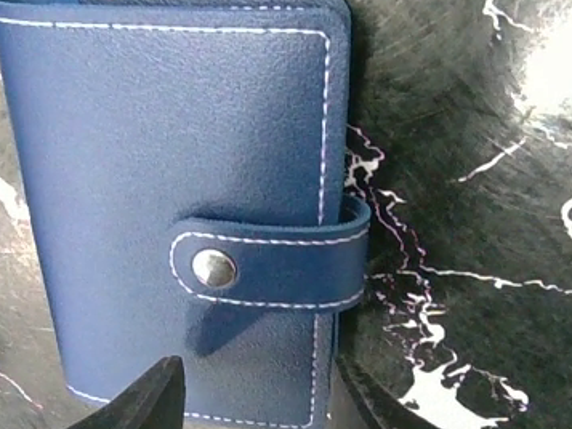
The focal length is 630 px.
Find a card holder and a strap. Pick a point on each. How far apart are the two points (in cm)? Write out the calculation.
Card holder: at (177, 116), depth ≈ 12.5 cm
Strap: at (273, 268), depth ≈ 13.4 cm
Gap across the image ≈ 3.6 cm
Depth gap = 13.4 − 12.5 = 0.9 cm
Distance = √(gap across the image² + depth gap²) = √(3.6² + 0.9²) = 3.7 cm
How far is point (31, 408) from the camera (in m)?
0.210
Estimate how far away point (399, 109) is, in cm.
13.2
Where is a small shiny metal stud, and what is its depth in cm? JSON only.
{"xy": [213, 268], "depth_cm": 13.7}
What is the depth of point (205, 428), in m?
0.195
